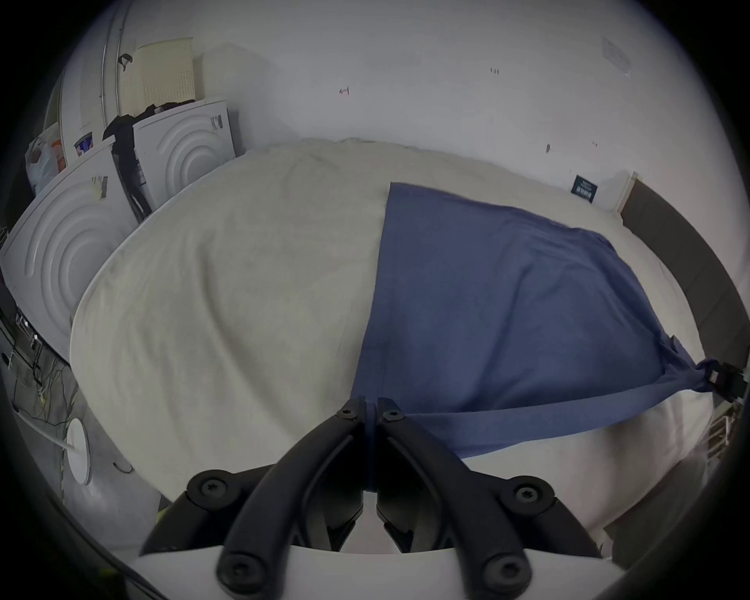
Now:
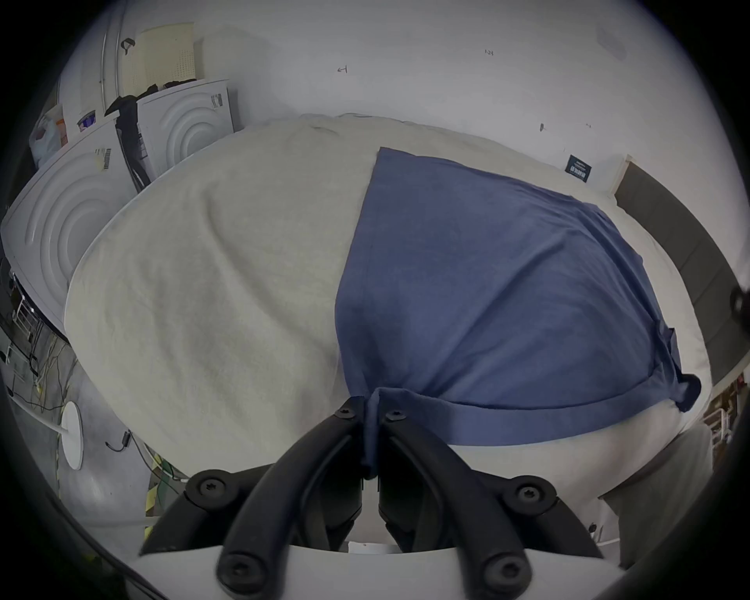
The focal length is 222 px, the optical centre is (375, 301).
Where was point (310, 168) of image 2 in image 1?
[309, 225]
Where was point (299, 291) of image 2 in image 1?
[305, 398]
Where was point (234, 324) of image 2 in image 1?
[248, 427]
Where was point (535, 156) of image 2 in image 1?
[540, 177]
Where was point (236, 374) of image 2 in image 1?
hidden
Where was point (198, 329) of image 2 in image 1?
[214, 426]
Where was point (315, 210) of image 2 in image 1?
[315, 290]
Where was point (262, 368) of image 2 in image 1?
hidden
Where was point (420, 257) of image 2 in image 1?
[421, 354]
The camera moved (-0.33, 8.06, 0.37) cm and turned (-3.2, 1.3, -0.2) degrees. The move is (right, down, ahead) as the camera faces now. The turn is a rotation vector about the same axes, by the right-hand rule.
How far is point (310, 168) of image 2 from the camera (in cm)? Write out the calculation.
In image 1: (309, 225)
Lens distortion: too large to triangulate
Depth: about 32.0 cm
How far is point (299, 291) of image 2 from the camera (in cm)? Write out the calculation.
In image 1: (305, 398)
Lens distortion: too large to triangulate
Depth: about 17.1 cm
